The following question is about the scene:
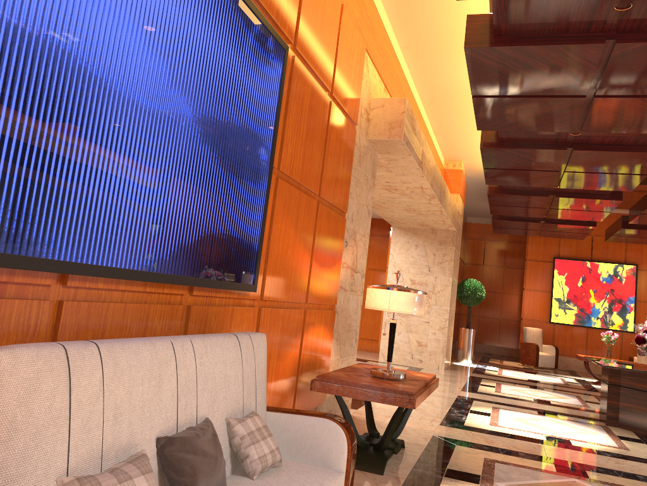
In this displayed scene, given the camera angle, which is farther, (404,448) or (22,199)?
(404,448)

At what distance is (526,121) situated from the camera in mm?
6118

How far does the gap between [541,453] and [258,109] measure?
159 inches

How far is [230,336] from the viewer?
97.7 inches

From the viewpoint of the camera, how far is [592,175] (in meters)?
7.96

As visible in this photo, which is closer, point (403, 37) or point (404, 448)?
point (404, 448)

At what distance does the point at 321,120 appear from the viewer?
4.12 m

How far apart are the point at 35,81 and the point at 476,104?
4.87m

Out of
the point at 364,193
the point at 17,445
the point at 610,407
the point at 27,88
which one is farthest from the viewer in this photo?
the point at 610,407

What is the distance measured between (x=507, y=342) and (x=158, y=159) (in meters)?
16.5

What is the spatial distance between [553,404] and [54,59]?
8.26 m

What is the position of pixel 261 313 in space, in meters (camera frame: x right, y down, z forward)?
(-0.37, 0.56, 3.35)

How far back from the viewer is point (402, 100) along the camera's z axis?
217 inches

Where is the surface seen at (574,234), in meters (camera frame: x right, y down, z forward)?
(5.97, 0.33, 13.35)

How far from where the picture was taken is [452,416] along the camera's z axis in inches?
246

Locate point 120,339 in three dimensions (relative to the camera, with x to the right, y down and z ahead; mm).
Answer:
(-664, 389, 1835)

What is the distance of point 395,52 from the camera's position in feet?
21.0

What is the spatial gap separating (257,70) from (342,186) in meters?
1.92

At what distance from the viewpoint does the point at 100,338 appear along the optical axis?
2.04 metres

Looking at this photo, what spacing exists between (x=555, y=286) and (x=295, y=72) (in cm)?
1313

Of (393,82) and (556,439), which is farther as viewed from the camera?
(393,82)

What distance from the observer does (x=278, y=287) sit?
358 centimetres

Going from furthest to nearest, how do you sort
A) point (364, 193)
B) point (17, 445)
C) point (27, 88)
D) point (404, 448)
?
point (364, 193) → point (404, 448) → point (27, 88) → point (17, 445)
